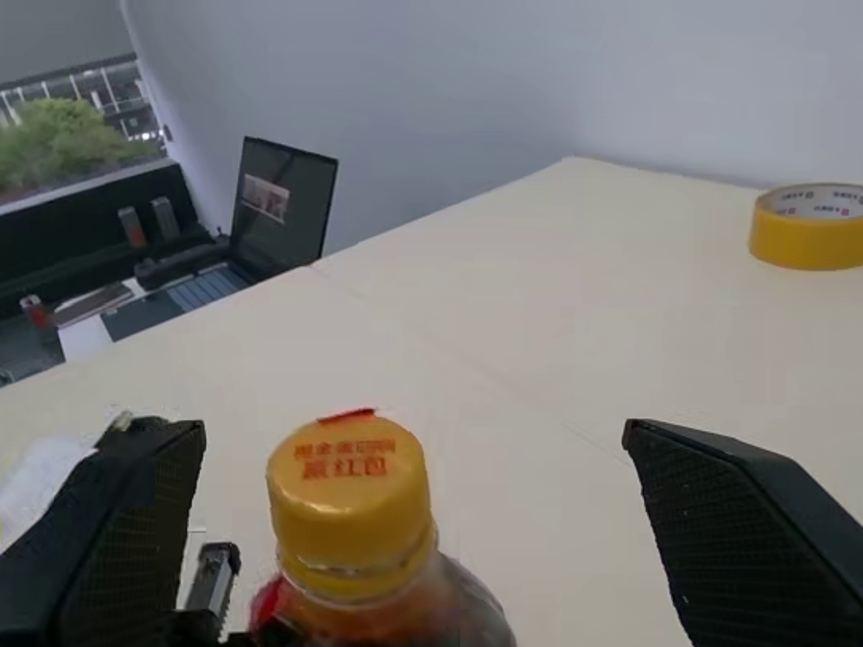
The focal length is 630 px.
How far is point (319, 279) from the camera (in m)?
0.663
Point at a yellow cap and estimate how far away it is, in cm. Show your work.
Position in the image: (346, 479)
Edges: (272, 519), (428, 493)
Apparent span = √((428 - 272)² + (519 - 493)²) = 158 px
Real span ≈ 2.4 cm
Depth = focal length · real span / apparent span = 630 · 2.4 / 158 = 9.6 cm
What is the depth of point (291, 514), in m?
0.091
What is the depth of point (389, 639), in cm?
10.4
